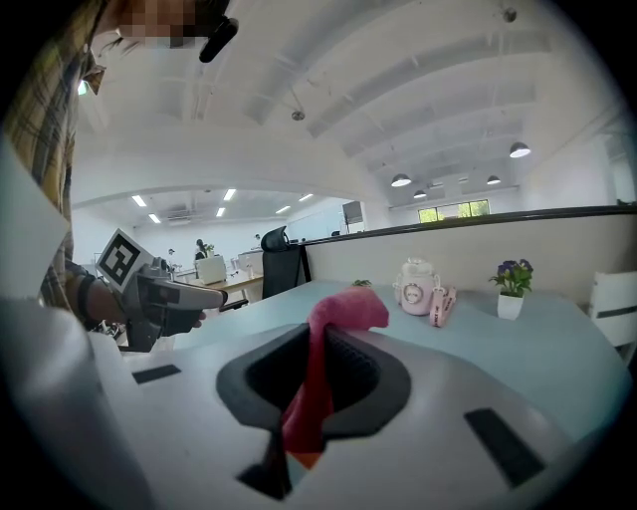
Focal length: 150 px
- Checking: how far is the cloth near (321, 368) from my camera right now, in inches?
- About 3.7 in
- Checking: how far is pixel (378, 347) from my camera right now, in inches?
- About 2.7 in
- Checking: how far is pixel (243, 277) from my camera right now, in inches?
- About 58.0 in
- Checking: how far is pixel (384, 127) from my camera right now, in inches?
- About 112.3 in
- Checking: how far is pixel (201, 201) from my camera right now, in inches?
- About 169.2 in
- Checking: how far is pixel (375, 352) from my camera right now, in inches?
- About 2.6 in
